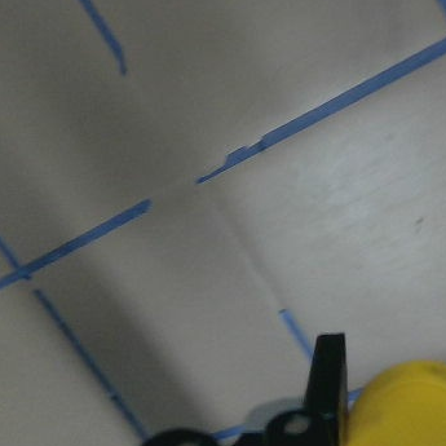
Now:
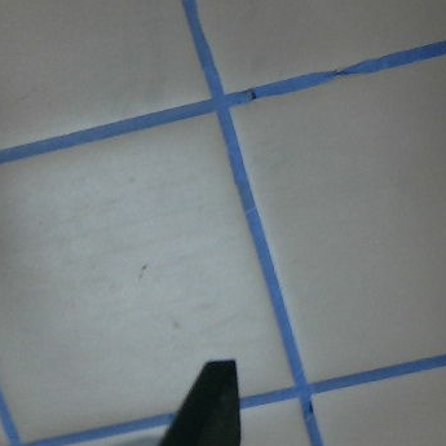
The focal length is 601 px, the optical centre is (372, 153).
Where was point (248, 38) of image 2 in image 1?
out of view
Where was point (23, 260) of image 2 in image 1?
[307, 232]
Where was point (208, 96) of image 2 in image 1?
out of view
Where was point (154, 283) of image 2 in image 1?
[433, 234]
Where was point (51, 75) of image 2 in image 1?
[291, 50]
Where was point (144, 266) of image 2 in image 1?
[420, 219]
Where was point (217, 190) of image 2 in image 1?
out of view
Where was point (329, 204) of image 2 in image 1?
out of view
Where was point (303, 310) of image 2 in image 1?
out of view
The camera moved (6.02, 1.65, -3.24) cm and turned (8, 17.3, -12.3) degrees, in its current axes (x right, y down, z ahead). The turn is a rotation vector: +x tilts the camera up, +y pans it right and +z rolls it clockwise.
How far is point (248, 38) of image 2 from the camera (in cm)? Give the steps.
In image 1: out of view, so can't triangulate
Depth by eye ≈ 43.2 cm
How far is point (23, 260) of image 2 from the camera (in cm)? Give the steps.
In image 1: (307, 232)
Lens distortion: small
Without the rotation = (307, 232) rotated by (-8, -17.3, 12.3) degrees = (80, 292)
Disparity in x = 80 - 23 = 57 px
Pixels from centre = 80 - 372 = -292 px
Depth = (focal length * move right - pixels from centre * move ahead) / disparity = (601 * 6.02 - (-292) * (-3.24)) / 57 = (3618.02 - 946.08) / 57 = 2671.94 / 57 = 46.9 cm
